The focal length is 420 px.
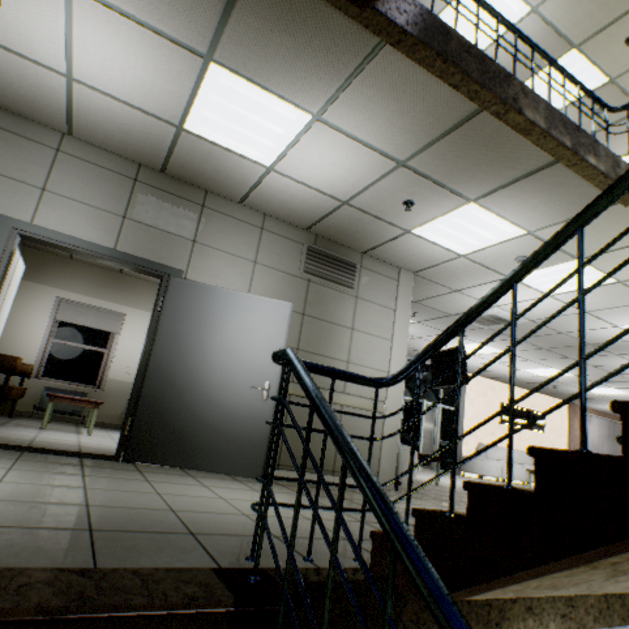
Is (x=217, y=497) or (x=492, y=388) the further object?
(x=492, y=388)

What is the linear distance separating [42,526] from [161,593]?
87cm

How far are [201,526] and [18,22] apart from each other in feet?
12.9

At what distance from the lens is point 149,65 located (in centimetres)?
342

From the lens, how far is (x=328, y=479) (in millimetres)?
5434

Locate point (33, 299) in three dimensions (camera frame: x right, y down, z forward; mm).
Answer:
(-5727, -306, 8310)

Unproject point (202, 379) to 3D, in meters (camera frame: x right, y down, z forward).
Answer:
(-1.24, 0.71, 4.58)

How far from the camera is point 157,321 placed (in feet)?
15.4

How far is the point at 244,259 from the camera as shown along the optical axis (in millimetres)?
5352

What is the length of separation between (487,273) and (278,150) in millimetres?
3794

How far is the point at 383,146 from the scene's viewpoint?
3.98 metres

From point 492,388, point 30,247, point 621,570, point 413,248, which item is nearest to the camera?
point 621,570

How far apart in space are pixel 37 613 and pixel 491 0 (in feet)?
25.8

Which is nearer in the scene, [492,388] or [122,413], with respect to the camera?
[122,413]

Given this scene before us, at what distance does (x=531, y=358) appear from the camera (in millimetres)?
10969

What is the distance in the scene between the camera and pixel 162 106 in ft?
12.7

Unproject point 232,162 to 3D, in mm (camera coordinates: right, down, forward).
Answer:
(-901, -1670, 4559)

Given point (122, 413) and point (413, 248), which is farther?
point (122, 413)

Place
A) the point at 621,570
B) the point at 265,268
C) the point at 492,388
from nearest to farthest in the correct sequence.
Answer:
the point at 621,570 < the point at 265,268 < the point at 492,388

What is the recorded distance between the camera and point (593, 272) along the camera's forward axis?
5.84 metres

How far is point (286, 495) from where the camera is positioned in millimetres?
3956

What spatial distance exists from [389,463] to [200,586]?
15.6 feet

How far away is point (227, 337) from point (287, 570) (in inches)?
135
